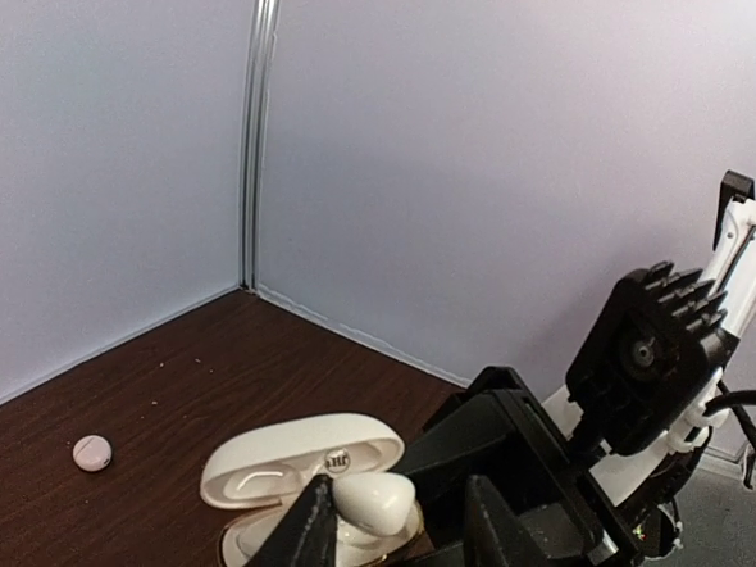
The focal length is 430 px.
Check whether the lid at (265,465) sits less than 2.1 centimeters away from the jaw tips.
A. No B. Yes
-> A
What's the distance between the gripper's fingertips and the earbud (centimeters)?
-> 0.7 centimeters.
